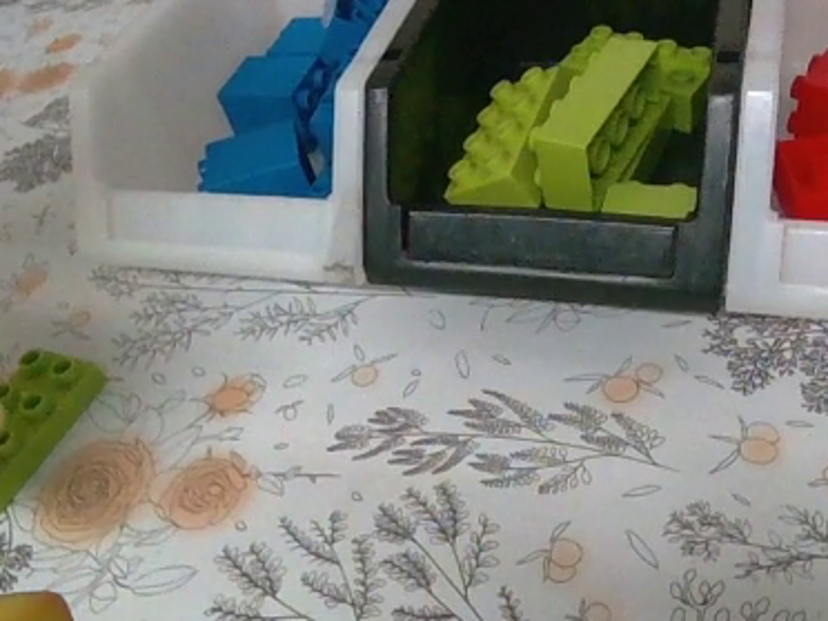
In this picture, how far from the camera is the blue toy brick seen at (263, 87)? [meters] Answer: Roughly 0.383 metres.
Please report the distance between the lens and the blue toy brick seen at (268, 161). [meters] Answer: Roughly 0.346 metres.
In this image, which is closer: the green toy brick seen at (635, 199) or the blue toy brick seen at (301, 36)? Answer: The green toy brick.
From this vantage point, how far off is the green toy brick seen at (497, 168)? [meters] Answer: Roughly 0.305 metres.
